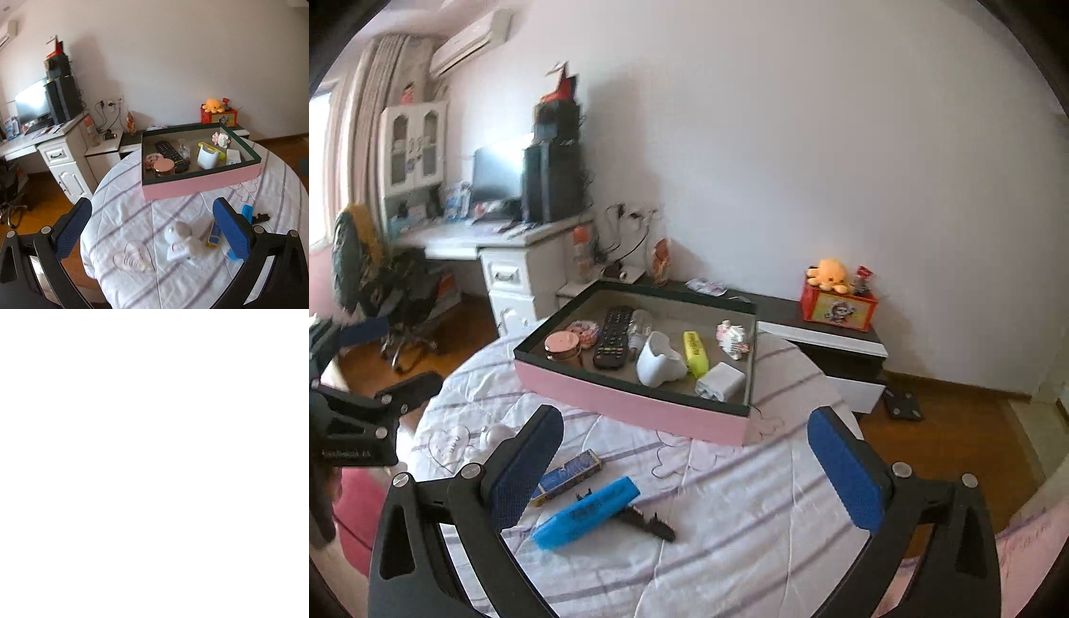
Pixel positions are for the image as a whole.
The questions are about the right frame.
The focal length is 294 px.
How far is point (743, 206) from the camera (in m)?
1.23
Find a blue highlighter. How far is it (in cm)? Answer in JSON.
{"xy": [587, 514], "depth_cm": 19.0}
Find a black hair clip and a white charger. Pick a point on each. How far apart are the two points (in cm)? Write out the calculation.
Black hair clip: at (648, 520), depth ≈ 20.8 cm
White charger: at (721, 380), depth ≈ 34.2 cm
Difference in the image plane ≈ 12.6 cm
Depth difference = 34.2 − 20.8 = 13.4 cm
Straight-line distance = √(difference in the image plane² + depth difference²) = √(12.6² + 13.4²) = 18.4 cm
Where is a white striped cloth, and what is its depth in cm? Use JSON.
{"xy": [760, 522], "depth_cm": 20.7}
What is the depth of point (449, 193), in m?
1.50
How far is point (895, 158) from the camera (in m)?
0.92
